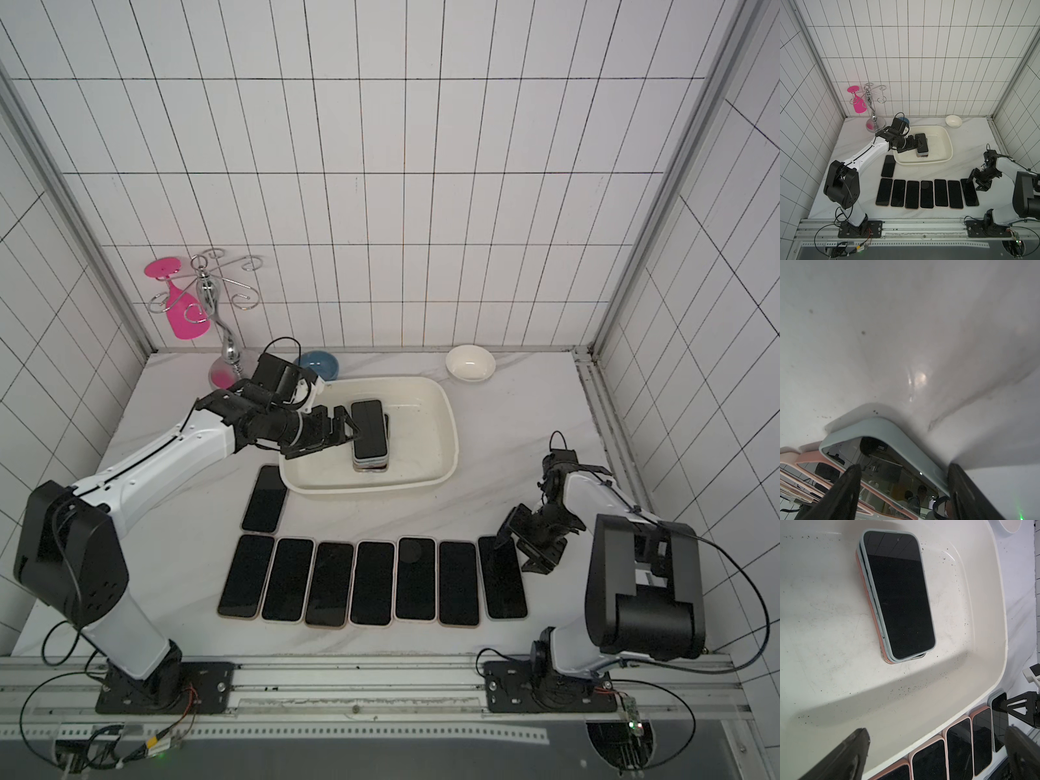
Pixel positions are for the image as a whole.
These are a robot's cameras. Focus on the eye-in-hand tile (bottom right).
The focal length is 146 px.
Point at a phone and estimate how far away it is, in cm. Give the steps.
Pixel: (899, 594)
Edges: (868, 599), (926, 586)
Apparent size = √((926 − 868)² + (599 − 586)²) = 59 px
Real size ≈ 8.1 cm
Depth = focal length × real size / apparent size = 146 × 8.1 / 59 = 20.0 cm
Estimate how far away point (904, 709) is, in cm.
24.1
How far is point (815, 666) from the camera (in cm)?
17.9
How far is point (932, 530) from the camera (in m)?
0.235
